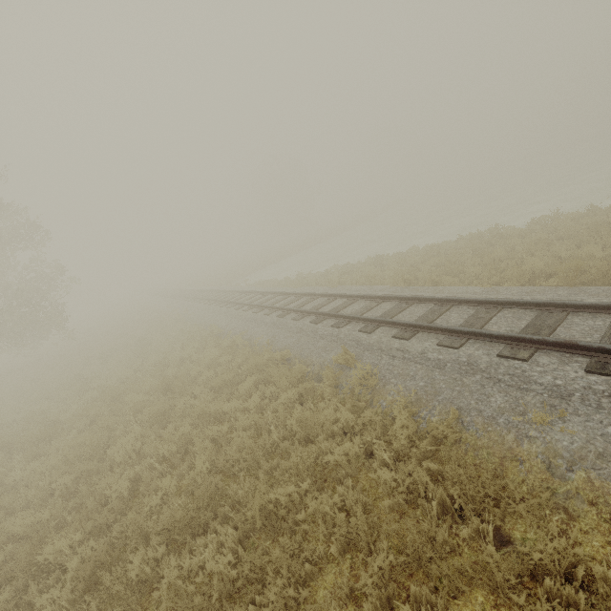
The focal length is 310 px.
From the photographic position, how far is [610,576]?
2881mm

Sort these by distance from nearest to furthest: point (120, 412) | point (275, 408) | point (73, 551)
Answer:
point (73, 551) → point (275, 408) → point (120, 412)

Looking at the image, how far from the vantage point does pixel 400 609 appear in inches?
129

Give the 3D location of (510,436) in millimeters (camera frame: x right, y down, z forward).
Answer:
(2857, 1831, 4262)

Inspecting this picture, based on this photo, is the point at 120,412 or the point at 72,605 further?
the point at 120,412

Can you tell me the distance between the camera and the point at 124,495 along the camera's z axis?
5.90 metres

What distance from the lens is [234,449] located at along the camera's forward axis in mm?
6176

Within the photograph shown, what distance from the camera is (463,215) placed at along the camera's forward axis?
1134 inches

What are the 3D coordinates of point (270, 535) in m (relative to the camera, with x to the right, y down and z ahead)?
(-0.52, 3.43, 4.56)

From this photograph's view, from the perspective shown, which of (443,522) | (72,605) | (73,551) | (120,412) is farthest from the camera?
(120,412)

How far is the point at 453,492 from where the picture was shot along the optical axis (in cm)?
392

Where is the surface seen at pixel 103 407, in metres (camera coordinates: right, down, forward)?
(-6.54, 3.29, 9.90)

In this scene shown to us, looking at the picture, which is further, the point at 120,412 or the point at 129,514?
the point at 120,412

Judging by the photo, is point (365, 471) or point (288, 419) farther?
point (288, 419)

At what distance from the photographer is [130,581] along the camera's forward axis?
164 inches
